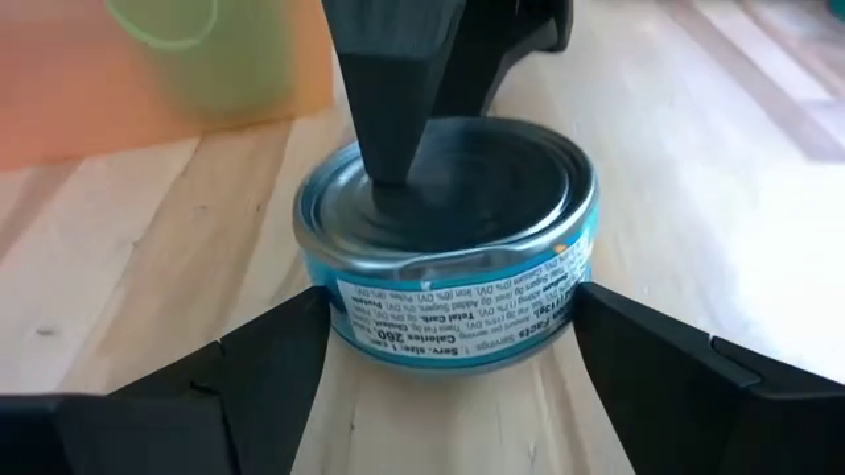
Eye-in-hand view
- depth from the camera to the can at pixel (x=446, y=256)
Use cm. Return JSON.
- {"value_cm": 9.3}
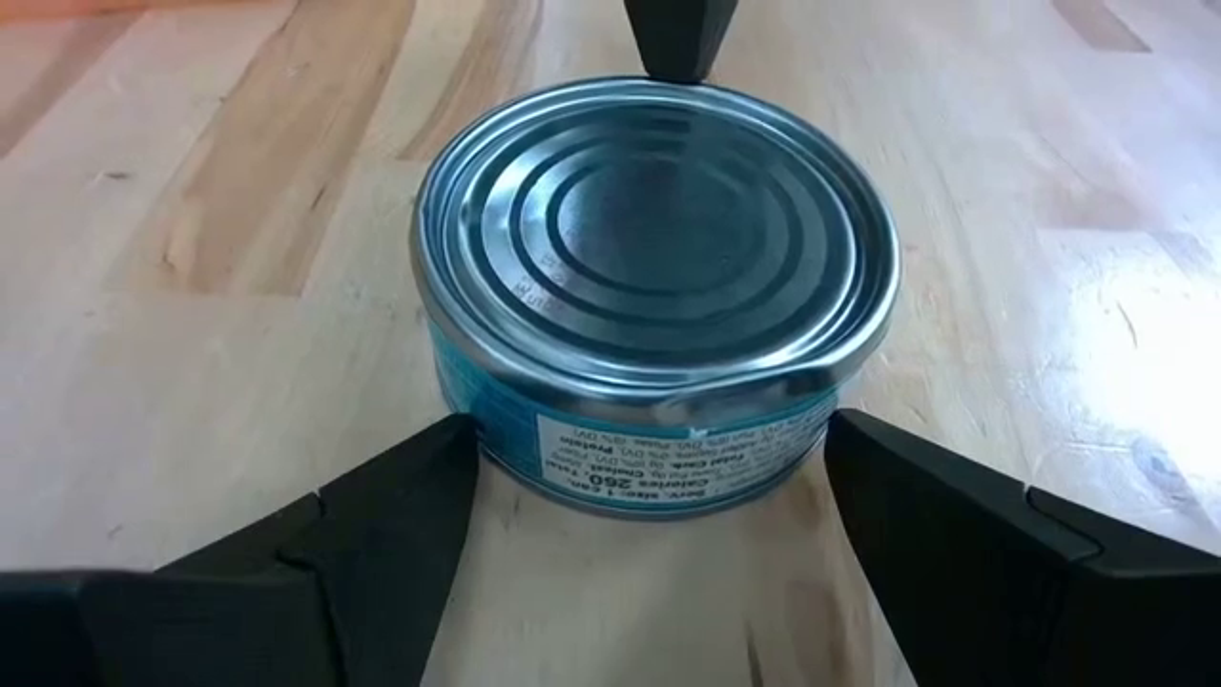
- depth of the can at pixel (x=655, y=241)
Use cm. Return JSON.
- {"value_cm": 10.4}
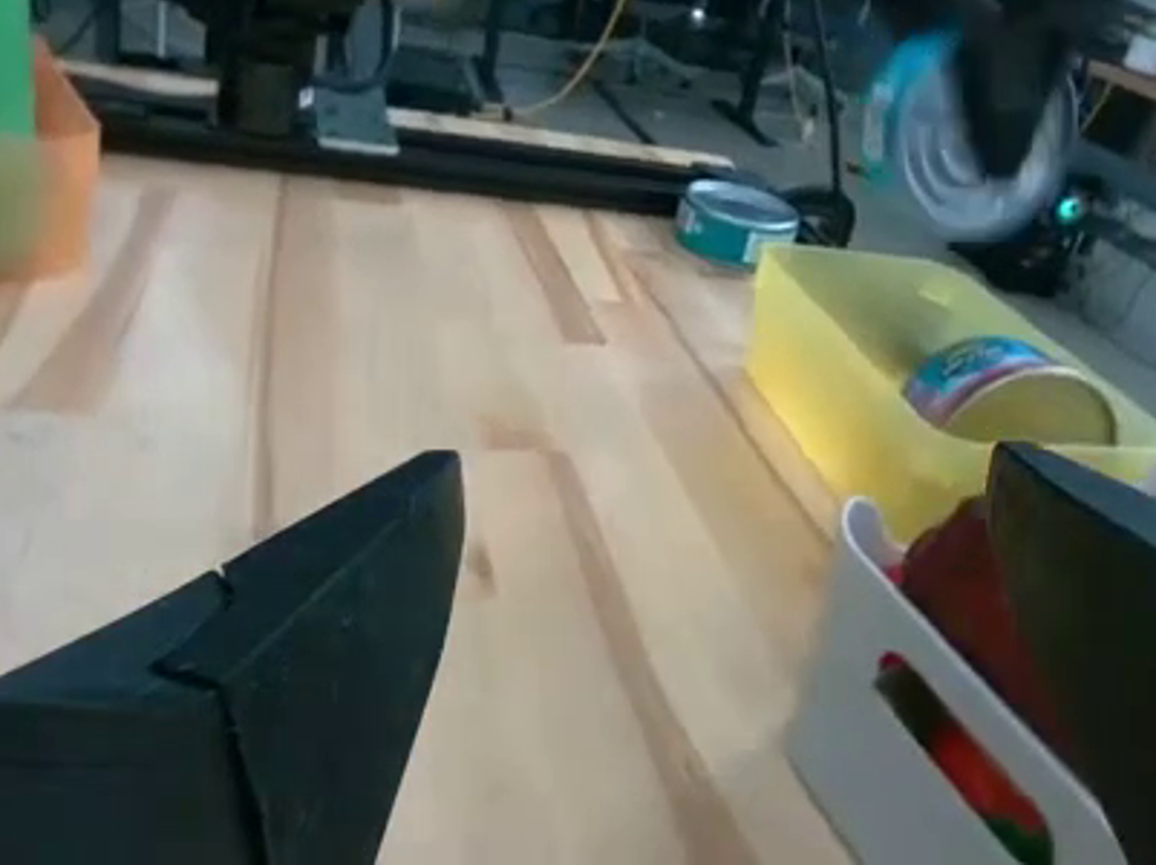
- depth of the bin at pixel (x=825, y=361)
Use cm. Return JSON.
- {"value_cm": 42.0}
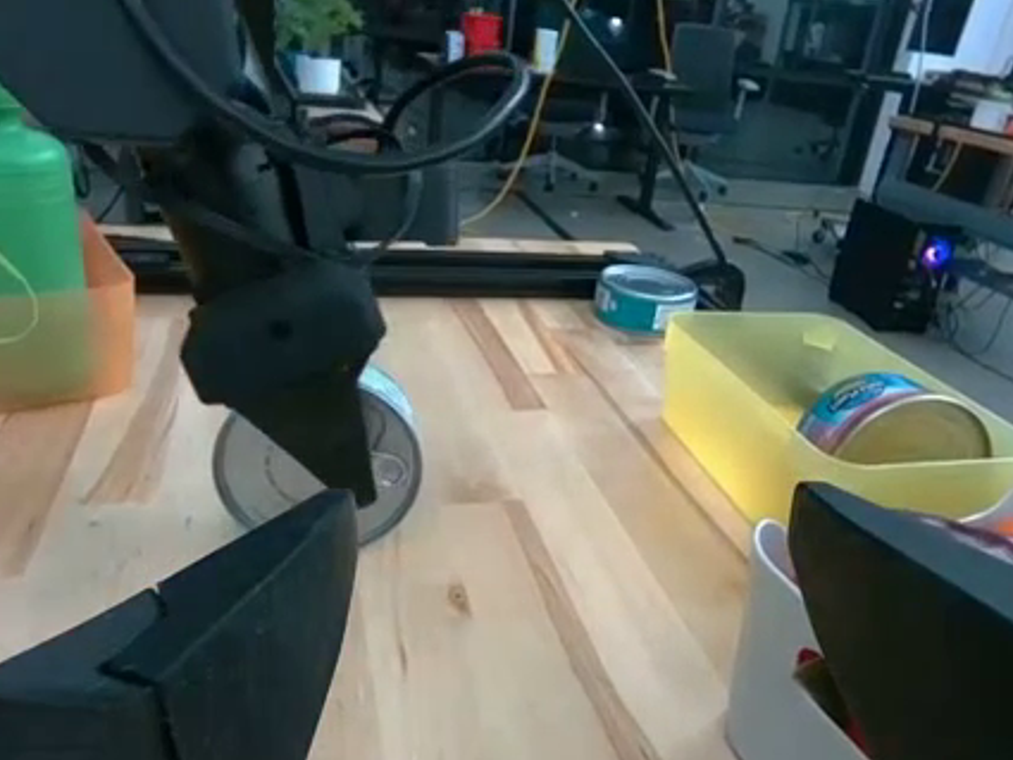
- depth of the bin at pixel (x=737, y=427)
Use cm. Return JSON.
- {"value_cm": 40.6}
